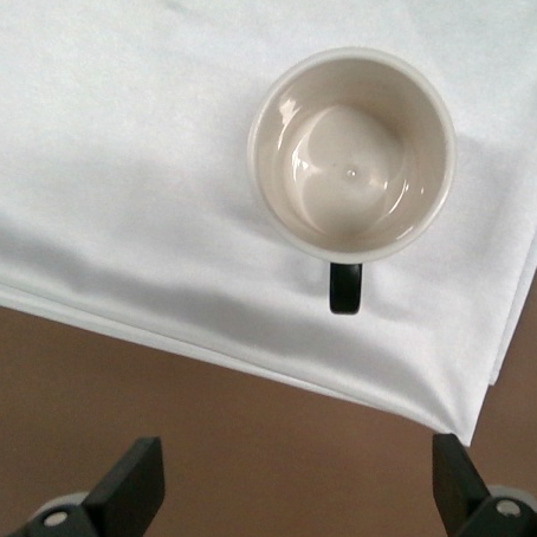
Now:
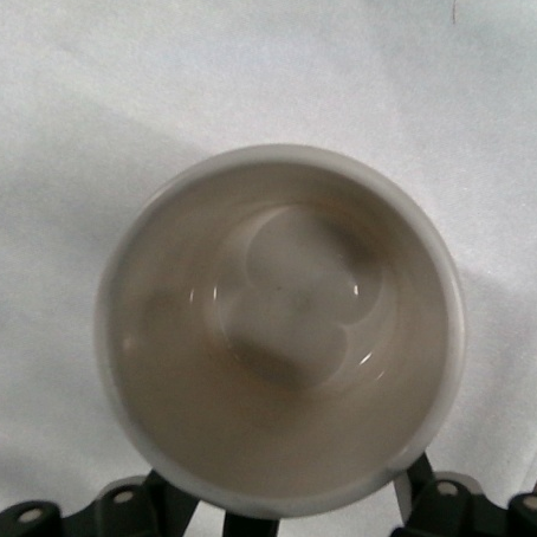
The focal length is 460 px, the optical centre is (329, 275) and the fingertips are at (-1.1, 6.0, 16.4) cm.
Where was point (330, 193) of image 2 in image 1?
[365, 88]
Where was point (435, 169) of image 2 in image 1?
[441, 52]
